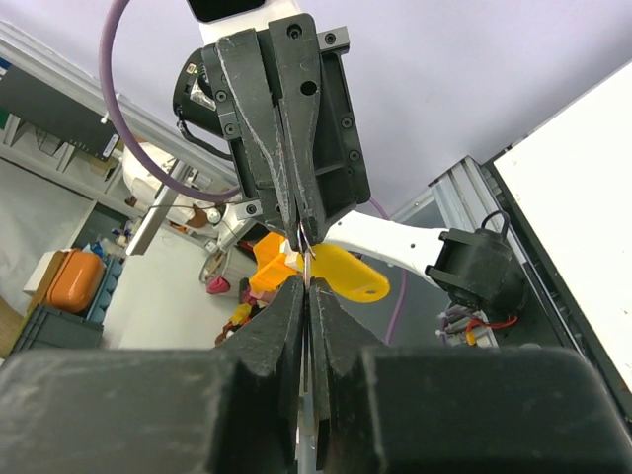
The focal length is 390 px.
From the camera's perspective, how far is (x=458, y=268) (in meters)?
0.44

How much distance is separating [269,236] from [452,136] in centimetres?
55.6

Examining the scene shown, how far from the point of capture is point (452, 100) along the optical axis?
2.070 ft

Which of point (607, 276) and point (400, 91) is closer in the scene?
point (607, 276)

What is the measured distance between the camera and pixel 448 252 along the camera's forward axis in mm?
459

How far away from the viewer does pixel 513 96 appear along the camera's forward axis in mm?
628

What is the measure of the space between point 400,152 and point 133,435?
28.14 inches

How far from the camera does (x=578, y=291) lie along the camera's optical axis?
46.6 cm

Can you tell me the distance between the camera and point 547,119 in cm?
61.4

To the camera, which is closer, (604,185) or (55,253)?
(604,185)

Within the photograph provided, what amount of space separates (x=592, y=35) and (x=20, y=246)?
9.429ft

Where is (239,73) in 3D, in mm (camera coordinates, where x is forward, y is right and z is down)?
(191, -37, -80)

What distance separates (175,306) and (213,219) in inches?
55.28

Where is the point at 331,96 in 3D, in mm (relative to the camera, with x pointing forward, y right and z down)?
(215, 10, -77)

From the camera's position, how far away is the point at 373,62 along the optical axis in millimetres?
583

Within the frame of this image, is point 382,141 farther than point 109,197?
No

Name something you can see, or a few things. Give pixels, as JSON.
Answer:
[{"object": "yellow-capped key", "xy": [347, 274]}, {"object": "keyring", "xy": [302, 243]}]

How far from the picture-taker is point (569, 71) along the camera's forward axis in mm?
601
